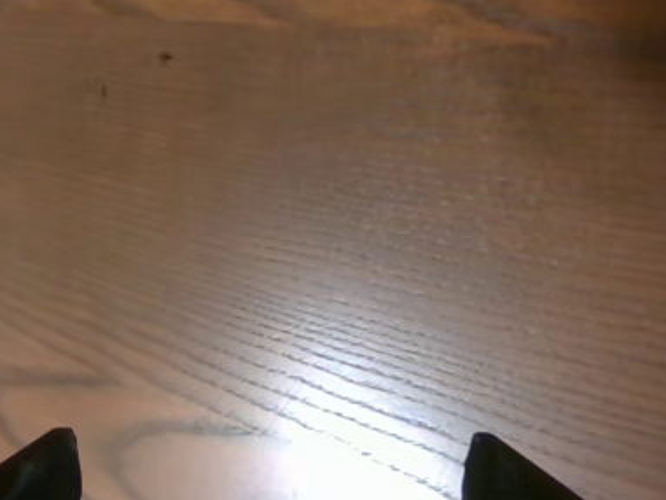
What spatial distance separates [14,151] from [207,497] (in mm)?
206

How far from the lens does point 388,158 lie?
0.228 meters

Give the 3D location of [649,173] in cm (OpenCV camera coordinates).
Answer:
(10.5, -2.5, 20.2)

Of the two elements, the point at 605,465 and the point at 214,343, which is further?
the point at 214,343

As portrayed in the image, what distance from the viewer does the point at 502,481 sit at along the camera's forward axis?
8.2 cm

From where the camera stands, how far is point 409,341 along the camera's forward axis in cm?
23.1

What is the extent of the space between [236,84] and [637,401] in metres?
0.197

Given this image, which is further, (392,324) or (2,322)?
(2,322)

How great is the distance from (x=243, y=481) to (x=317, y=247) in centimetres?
11.8

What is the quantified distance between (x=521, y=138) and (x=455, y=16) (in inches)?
2.02

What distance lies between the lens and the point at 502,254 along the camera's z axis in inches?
8.59

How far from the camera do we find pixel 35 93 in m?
0.281

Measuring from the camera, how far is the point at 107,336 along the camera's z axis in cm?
27.9

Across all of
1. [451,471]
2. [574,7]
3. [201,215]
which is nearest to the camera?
[574,7]

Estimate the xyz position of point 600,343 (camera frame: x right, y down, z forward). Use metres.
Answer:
(0.094, 0.033, 0.211)

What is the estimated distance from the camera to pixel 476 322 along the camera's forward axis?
22.3cm

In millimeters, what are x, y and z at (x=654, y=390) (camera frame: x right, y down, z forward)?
(111, 49, 207)

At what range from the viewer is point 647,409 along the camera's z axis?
0.208 metres

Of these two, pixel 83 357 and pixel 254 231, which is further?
pixel 83 357

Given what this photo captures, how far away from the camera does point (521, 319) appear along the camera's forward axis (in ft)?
0.714

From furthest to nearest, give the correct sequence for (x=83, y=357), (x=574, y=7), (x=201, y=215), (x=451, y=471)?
1. (x=83, y=357)
2. (x=201, y=215)
3. (x=451, y=471)
4. (x=574, y=7)

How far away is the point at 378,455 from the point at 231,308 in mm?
90

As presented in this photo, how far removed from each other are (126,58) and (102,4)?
1.17 inches
